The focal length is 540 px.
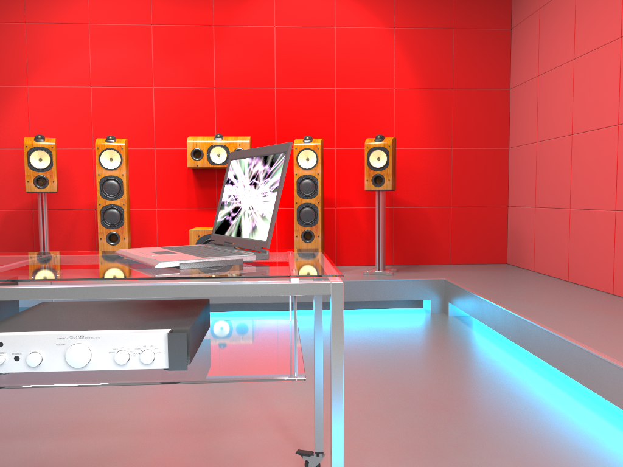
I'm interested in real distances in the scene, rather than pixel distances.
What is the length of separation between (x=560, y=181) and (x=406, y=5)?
194 cm

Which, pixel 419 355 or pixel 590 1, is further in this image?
pixel 590 1

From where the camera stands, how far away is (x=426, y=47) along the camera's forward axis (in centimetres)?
454

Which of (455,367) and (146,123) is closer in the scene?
(455,367)

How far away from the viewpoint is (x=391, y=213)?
461 cm

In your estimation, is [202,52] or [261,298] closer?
[261,298]

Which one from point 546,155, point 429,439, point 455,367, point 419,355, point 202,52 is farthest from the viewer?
point 202,52

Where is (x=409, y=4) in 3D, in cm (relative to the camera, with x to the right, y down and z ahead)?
(82, -191, 450)

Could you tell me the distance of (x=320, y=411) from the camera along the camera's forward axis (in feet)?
5.31

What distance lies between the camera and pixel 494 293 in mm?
3283

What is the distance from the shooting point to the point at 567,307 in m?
2.85

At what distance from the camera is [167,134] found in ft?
14.6

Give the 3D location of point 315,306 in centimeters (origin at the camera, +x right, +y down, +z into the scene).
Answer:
(1, 22, 160)

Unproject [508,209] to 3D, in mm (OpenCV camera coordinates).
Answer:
(1703, -208, 4668)

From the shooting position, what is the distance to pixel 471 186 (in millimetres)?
4638

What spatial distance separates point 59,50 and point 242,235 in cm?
380

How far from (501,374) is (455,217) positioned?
2.27 meters

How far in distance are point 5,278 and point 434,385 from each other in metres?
1.88

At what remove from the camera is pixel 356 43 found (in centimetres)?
450

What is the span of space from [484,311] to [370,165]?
4.75 ft

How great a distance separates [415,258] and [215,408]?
9.33 feet

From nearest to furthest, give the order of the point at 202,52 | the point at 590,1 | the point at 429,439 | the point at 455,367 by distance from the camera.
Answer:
the point at 429,439 → the point at 455,367 → the point at 590,1 → the point at 202,52

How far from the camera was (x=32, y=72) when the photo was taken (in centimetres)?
436
